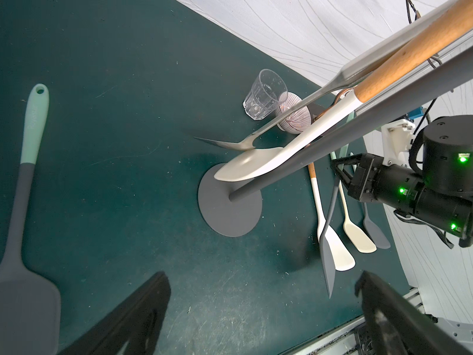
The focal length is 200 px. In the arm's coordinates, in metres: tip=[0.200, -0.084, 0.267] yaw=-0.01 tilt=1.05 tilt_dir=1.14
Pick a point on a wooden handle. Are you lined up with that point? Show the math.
Wooden handle: at (468, 12)
Where the gripper would land if it went straight down: (161, 277)
Error right in the picture ≈ 0.074 m
Error up in the picture ≈ 0.131 m
Picture right, in the arm's axes = (cos(yaw), sin(yaw)) = (cos(-0.01), sin(-0.01)) = (1.000, -0.010)
Picture up, in the arm's axes = (-sin(yaw), cos(yaw)) = (0.010, 1.000)
Move = error right × picture right + error up × picture up = 0.074 × (1.000, -0.010) + 0.131 × (0.010, 1.000) = (0.075, 0.130) m
New position = tip + move = (0.200, -0.084) + (0.075, 0.130) = (0.275, 0.046) m
Distance to move = √(0.075² + 0.130²) = 0.150 m
Lined up (within 0.02 m)? 0.150 ≥ 0.02, so no
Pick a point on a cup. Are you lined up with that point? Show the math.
Cup: at (267, 95)
Where the gripper would land if it went straight down: (161, 277)
Error right in the picture ≈ 0.131 m
Error up in the picture ≈ 0.332 m
Picture right, in the arm's axes = (cos(yaw), sin(yaw)) = (cos(-0.01), sin(-0.01)) = (1.000, -0.010)
Picture up, in the arm's axes = (-sin(yaw), cos(yaw)) = (0.010, 1.000)
Move = error right × picture right + error up × picture up = 0.131 × (1.000, -0.010) + 0.332 × (0.010, 1.000) = (0.134, 0.331) m
New position = tip + move = (0.200, -0.084) + (0.134, 0.331) = (0.334, 0.247) m
Distance to move = √(0.134² + 0.331²) = 0.357 m
Lined up (within 0.02 m)? 0.357 ≥ 0.02, so no
